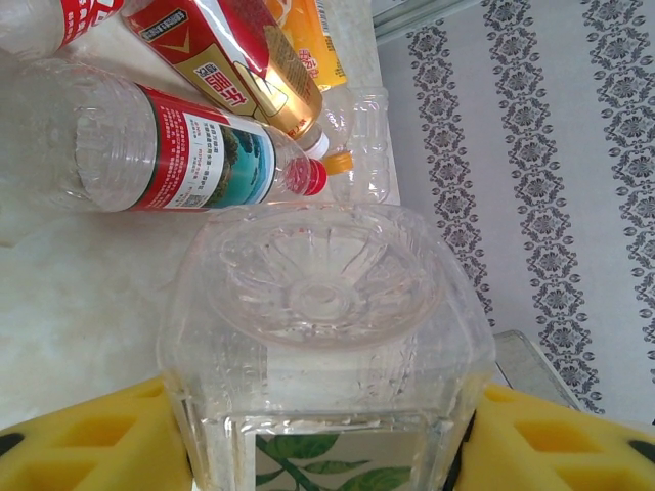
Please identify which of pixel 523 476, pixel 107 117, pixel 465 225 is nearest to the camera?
pixel 523 476

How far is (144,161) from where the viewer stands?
174 millimetres

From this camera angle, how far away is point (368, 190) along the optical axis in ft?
1.462

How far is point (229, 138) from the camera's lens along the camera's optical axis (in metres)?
0.218

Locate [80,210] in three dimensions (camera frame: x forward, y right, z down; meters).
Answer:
(0.205, -0.123, -0.020)

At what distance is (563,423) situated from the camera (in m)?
0.070

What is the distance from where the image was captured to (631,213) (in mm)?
577

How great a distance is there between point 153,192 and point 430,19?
710 millimetres

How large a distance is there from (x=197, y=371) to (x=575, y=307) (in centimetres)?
68.8

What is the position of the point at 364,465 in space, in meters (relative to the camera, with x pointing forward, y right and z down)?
(0.073, 0.008, 0.040)

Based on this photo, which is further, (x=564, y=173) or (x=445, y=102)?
(x=445, y=102)

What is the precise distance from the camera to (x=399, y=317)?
7.6 centimetres

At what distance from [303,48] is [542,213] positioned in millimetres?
479

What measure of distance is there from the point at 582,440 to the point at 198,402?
64mm

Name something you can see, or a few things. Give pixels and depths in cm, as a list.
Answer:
- leaf label (343, 464): 7.2 cm

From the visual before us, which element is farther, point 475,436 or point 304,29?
point 304,29

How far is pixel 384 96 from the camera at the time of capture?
0.422m

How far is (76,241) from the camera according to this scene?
0.201 m
